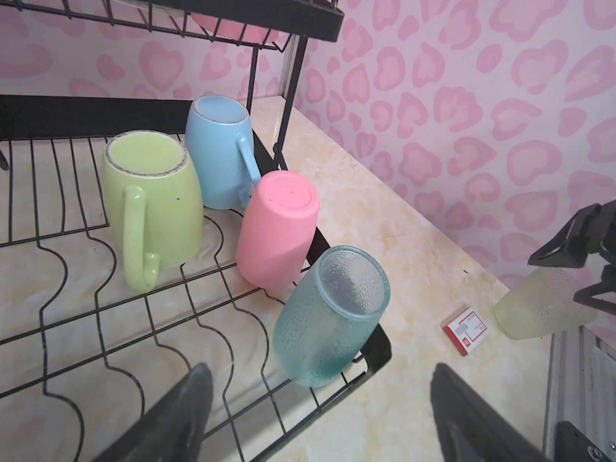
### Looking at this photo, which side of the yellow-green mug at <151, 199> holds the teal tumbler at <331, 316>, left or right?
right

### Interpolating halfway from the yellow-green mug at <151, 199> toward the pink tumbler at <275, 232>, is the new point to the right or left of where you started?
right

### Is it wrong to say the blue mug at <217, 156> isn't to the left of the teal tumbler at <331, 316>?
yes

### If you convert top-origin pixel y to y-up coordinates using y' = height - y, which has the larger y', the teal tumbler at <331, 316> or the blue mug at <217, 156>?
the blue mug

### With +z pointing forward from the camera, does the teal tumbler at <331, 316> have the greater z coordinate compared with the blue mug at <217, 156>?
no

